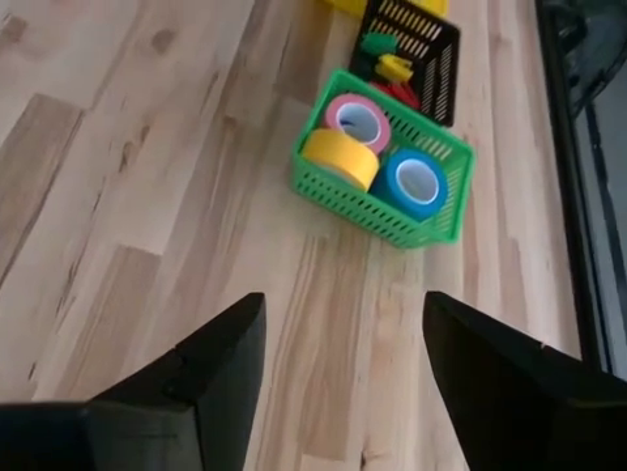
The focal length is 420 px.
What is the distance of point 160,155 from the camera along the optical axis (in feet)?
1.117

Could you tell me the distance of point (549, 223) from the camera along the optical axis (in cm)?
48.0

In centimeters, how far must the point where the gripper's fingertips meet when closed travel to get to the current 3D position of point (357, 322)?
24.4

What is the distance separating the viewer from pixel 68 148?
0.315 m

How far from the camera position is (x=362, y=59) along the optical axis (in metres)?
0.466

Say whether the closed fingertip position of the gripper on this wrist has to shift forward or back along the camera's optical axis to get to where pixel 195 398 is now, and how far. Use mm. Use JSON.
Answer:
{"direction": "back", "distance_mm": 50}

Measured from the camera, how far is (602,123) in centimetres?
225.8

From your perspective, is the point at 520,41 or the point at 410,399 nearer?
the point at 410,399

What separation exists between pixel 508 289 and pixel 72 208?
1.287ft

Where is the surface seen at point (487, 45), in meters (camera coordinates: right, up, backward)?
(0.238, 0.259, -0.576)

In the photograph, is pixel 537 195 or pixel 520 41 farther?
pixel 520 41

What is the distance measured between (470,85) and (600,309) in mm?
295

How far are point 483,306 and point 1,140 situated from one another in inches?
16.55

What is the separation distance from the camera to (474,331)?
8.1 centimetres

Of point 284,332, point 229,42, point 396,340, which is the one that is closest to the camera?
point 284,332

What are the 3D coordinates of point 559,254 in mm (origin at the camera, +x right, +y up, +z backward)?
(271, -21, -466)

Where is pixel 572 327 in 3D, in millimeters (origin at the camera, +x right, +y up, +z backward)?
(264, -94, -430)

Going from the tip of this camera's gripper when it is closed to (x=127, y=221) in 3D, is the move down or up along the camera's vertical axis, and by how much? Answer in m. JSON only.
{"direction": "up", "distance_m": 0.029}

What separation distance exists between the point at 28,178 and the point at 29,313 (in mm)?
98

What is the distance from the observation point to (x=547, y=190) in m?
0.502

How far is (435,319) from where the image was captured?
0.321 feet

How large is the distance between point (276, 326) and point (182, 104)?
207 mm

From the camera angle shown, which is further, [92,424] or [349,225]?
[349,225]

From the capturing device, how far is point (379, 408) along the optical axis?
324 mm

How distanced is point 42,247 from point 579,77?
2186mm

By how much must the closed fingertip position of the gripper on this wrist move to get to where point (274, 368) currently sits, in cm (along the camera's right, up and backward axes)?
(-3.8, -7.8, -19.9)

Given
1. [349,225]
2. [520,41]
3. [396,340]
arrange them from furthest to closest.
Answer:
1. [520,41]
2. [349,225]
3. [396,340]
